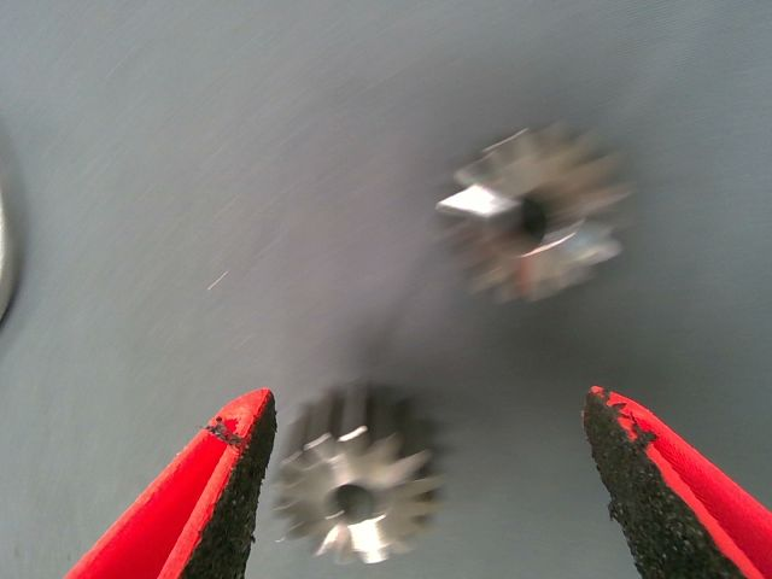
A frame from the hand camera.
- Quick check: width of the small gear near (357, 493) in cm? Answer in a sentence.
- My estimate is 5.3cm.
